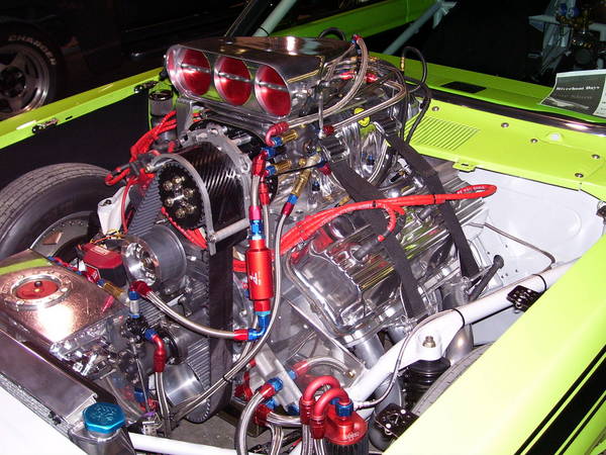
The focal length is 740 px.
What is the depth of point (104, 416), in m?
1.093
